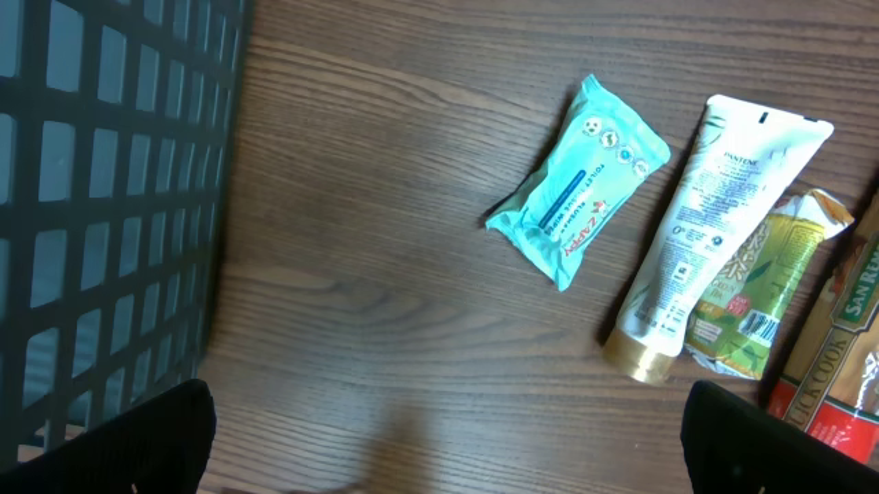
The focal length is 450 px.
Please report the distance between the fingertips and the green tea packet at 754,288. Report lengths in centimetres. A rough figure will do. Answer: Distance is 30 centimetres.
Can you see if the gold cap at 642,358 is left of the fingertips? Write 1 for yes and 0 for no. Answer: 0
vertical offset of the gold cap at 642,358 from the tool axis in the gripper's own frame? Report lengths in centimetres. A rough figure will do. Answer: Shift 13 centimetres down.
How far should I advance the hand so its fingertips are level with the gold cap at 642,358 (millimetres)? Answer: 175 millimetres ahead.
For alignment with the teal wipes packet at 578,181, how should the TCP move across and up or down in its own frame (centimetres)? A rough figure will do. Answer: Go 9 centimetres right and 2 centimetres down.
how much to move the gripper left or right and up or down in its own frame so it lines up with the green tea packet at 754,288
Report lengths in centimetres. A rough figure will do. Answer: Go 22 centimetres right and 9 centimetres down.
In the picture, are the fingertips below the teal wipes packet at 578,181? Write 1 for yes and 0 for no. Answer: 1.
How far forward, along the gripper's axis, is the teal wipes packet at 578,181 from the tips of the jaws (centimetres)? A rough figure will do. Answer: Approximately 22 centimetres.
